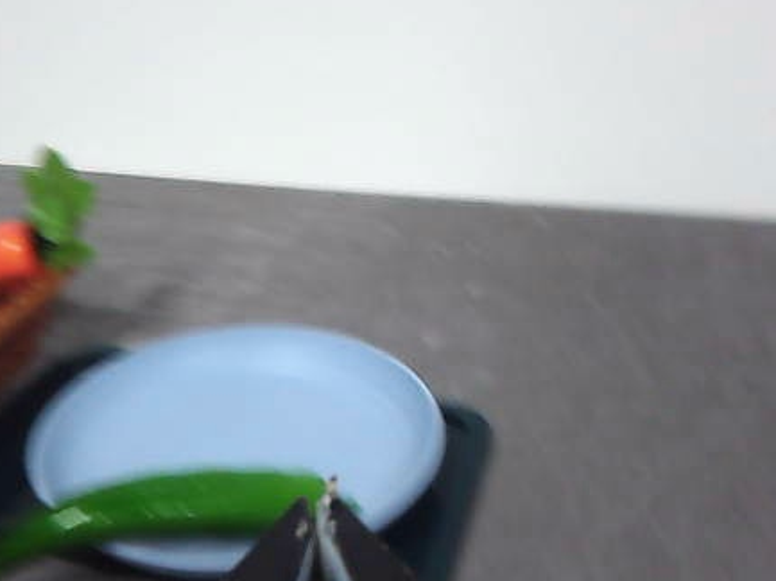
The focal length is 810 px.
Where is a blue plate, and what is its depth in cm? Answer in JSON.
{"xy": [280, 397], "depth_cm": 46.1}
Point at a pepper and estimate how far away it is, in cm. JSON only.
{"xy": [205, 501], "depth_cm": 33.4}
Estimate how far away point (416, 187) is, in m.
0.750
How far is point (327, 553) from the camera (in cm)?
11.1
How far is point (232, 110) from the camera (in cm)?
76.0
